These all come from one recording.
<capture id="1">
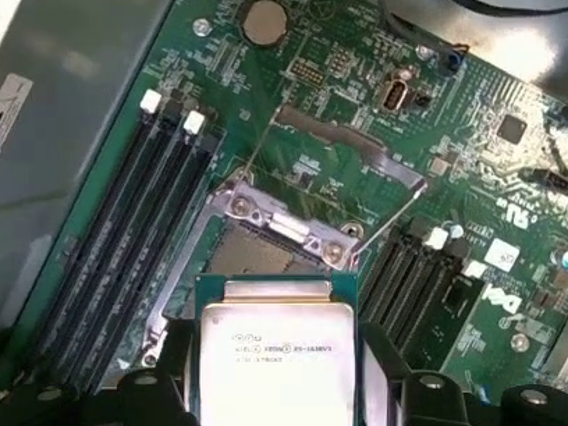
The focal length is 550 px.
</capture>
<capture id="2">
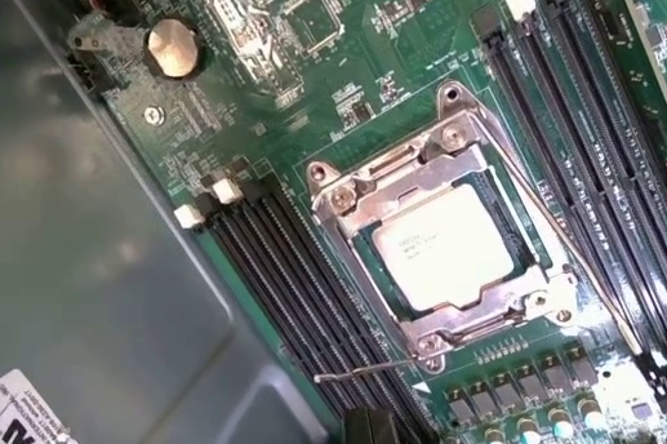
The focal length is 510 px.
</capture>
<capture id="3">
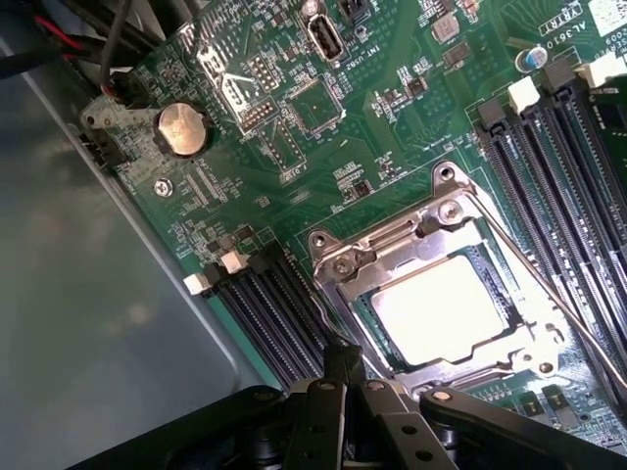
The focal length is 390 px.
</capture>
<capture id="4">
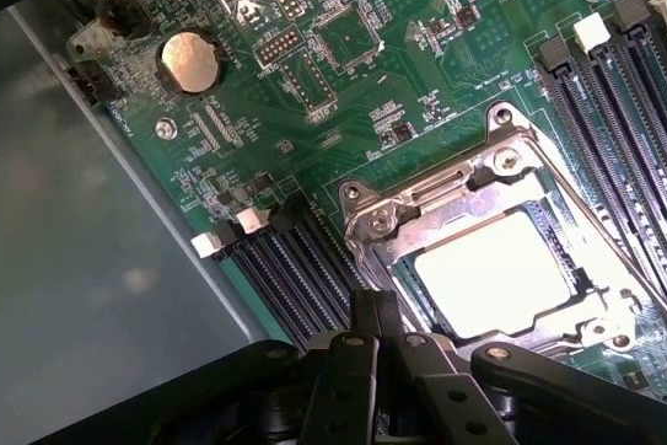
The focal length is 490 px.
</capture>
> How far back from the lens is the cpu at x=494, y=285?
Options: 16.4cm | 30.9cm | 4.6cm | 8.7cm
16.4cm
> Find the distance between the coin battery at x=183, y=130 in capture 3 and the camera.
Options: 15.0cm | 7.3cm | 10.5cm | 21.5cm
15.0cm
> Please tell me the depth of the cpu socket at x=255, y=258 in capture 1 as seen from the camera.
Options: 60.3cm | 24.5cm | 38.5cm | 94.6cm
24.5cm
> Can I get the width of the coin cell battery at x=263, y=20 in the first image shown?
1.9cm
